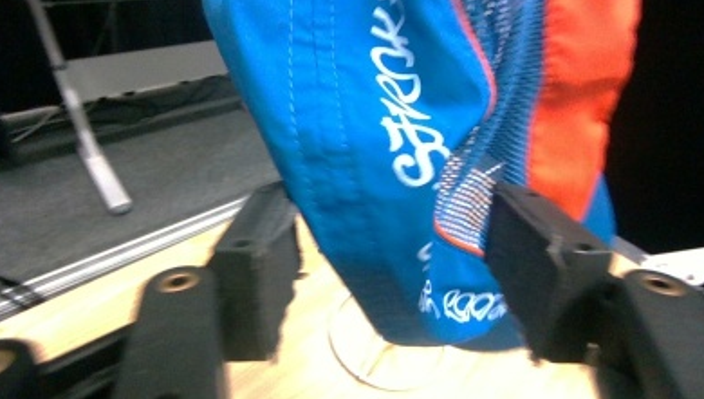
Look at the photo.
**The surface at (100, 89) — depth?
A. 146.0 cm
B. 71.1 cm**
A.

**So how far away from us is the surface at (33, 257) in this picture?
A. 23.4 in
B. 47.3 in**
B.

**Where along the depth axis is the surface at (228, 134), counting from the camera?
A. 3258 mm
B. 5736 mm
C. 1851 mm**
C.

